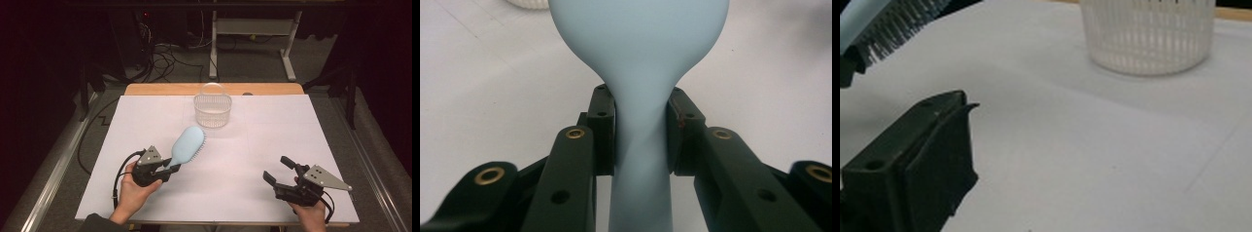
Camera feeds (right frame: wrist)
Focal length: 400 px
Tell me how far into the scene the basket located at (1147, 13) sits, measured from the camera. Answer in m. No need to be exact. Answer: approx. 0.32 meters
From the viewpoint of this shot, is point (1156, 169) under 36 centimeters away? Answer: yep
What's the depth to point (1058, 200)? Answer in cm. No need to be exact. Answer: approx. 24 centimeters
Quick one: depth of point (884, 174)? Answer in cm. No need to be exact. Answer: approx. 7 centimeters
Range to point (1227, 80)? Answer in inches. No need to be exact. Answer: approx. 13 inches
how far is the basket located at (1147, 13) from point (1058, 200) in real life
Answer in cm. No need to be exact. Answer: approx. 17 centimeters
